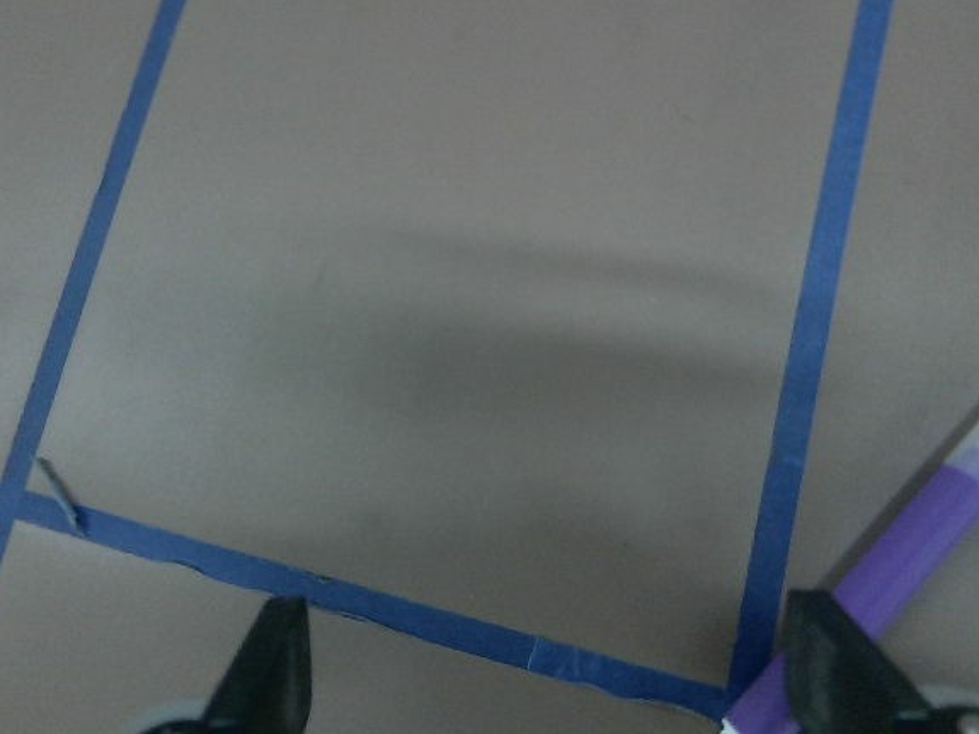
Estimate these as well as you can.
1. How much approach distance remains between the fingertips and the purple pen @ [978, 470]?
Still 49 millimeters.
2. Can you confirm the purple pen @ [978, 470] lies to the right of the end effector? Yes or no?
yes
